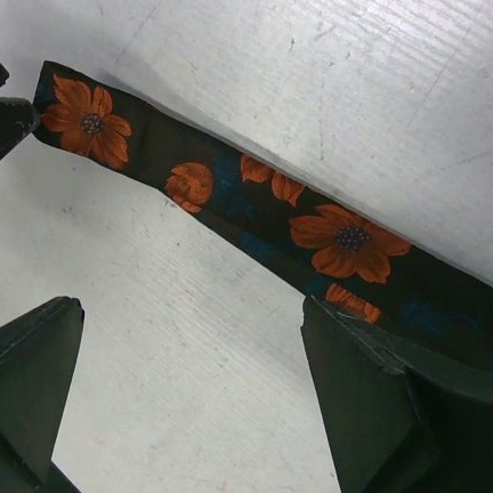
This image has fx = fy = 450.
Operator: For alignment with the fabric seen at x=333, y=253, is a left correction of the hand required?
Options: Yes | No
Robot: No
